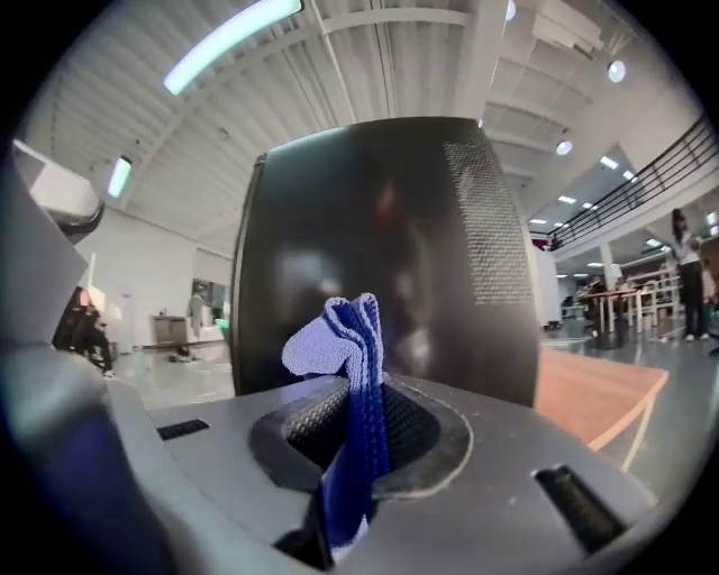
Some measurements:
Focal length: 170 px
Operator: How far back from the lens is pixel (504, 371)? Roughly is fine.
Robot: 0.12 meters.
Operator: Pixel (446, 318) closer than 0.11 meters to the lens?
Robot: No.
